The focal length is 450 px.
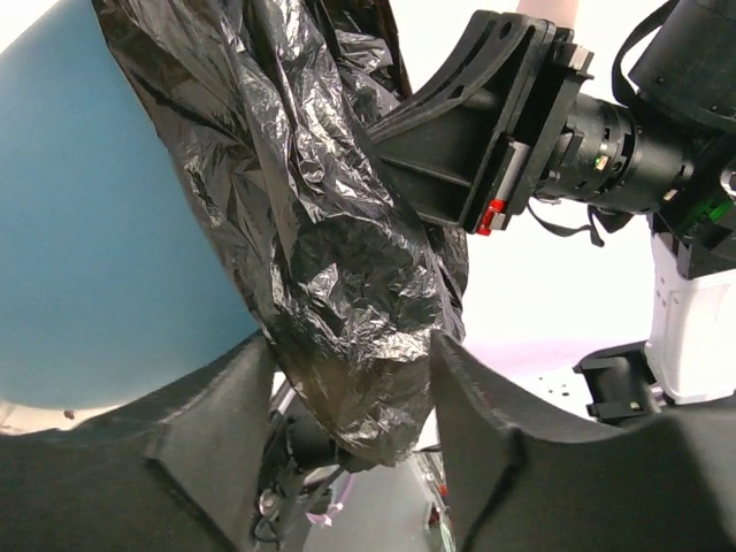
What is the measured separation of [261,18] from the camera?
11.8cm

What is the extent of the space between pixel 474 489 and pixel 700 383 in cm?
41.3

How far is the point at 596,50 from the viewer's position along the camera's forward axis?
59.5cm

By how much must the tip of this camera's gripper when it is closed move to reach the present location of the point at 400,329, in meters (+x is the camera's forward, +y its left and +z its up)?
(0.001, -0.016, 0.003)

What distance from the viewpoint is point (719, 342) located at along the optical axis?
0.357 meters

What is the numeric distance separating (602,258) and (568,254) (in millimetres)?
50

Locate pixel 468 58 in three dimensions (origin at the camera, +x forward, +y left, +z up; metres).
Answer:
(0.220, -0.048, 0.110)

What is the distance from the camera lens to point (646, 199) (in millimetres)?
257

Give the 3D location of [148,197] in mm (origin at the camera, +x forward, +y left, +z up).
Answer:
(171, 85, 32)

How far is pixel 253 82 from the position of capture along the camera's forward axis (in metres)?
0.119

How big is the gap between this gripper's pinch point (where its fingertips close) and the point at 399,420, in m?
0.038

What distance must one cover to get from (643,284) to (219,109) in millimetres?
738

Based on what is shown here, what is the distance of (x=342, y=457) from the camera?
0.473m

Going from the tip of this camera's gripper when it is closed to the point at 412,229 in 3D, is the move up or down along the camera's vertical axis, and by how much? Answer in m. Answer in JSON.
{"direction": "up", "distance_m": 0.036}

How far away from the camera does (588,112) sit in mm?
224

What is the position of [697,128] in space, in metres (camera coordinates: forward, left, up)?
(0.242, -0.177, 0.083)

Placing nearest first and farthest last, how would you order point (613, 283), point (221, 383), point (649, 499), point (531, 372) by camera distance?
point (649, 499) < point (221, 383) < point (613, 283) < point (531, 372)

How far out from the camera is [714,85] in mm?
211

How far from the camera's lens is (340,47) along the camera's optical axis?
0.253 m

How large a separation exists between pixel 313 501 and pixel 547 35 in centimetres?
52.1

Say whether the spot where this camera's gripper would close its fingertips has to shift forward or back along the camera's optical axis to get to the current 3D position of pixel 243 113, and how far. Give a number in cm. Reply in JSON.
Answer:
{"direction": "back", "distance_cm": 2.5}

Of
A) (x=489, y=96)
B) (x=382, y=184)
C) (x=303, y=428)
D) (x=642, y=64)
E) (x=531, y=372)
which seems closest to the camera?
(x=382, y=184)

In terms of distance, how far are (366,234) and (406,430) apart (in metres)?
0.077

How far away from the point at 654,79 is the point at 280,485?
479mm

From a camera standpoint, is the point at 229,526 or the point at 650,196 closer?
the point at 229,526

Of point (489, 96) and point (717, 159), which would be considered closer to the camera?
point (489, 96)
